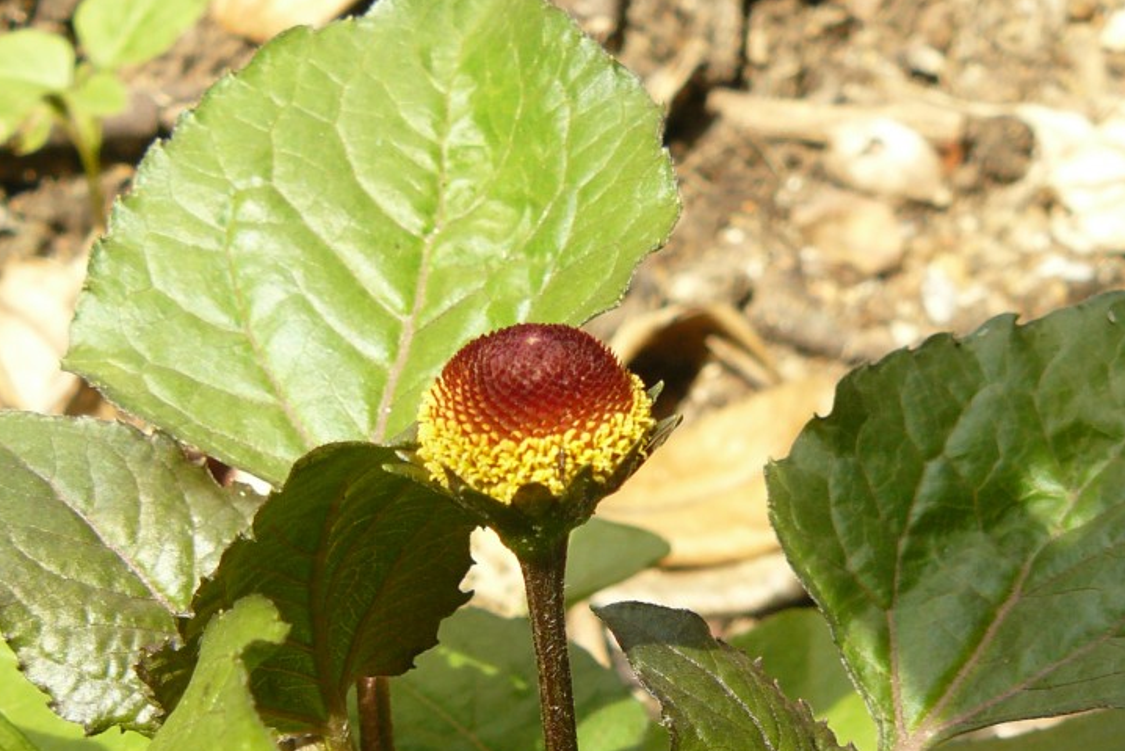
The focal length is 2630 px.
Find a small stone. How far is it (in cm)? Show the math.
Position in the image: (886, 160)
Edges: (831, 138), (950, 196)
Size in pixels = √((950 - 831)² + (196 - 138)²) = 132 px
Physical size ≈ 1.4 cm
Distance = focal length · physical size / size in pixels = 2630 · 1.4 / 132 = 27.9 cm
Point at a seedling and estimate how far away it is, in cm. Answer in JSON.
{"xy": [79, 65], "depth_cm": 28.1}
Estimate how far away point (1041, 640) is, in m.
0.172
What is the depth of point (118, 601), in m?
0.170
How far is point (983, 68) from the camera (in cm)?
29.1
